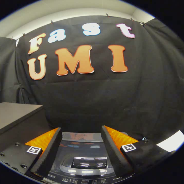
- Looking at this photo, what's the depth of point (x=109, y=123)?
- 88.1 cm
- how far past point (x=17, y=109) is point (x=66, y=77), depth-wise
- 57.4 cm
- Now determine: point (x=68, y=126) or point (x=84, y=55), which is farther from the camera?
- Point (x=68, y=126)
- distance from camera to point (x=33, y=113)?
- 26.7 cm
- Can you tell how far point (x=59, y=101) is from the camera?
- 90.6 cm
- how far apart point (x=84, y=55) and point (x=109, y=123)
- 88.2 cm
